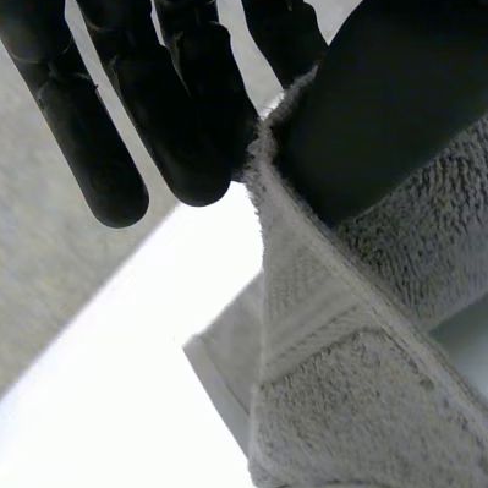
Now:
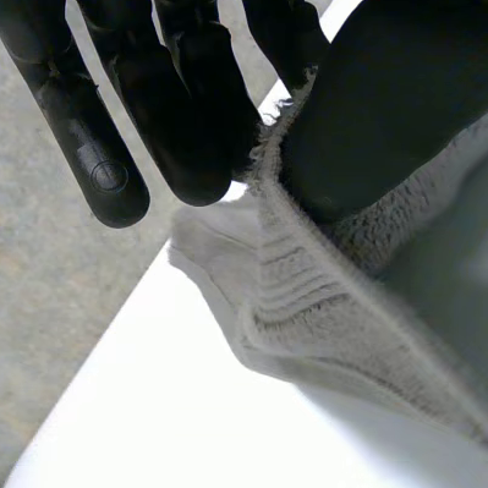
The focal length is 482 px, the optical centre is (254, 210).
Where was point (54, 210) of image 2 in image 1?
[36, 219]
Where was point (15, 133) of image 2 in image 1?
[12, 148]
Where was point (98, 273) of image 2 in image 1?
[66, 277]
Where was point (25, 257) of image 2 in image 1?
[3, 256]
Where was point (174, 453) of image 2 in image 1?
[123, 442]
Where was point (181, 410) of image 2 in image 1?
[133, 408]
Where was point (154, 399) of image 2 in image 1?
[109, 396]
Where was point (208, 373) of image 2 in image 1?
[158, 382]
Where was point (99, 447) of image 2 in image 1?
[55, 430]
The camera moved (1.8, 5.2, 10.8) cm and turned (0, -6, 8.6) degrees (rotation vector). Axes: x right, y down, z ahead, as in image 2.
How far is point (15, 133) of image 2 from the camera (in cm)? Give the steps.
In image 1: (12, 148)
Lens distortion: small
Corrected for the turn = (12, 148) rotated by (0, 6, -8.6) degrees = (66, 182)
Parallax in x = 66 - 15 = 51 px
Pixels from centre = 66 - 254 = -188 px
Depth = (focal length × move right - pixels from centre × move ahead) / parallax = (482 × 1.8 - (-188) × 10.8) / 51 = (867.6 - (-2030.4)) / 51 = 2898 / 51 = 56.8 cm
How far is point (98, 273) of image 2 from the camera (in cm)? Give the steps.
In image 1: (66, 277)
Lens distortion: small
Corrected for the turn = (66, 277) rotated by (0, 6, -8.6) degrees = (133, 298)
Parallax in x = 133 - 98 = 35 px
Pixels from centre = 133 - 254 = -121 px
Depth = (focal length × move right - pixels from centre × move ahead) / parallax = (482 × 1.8 - (-121) × 10.8) / 35 = (867.6 - (-1306.8)) / 35 = 2174.4 / 35 = 62.1 cm
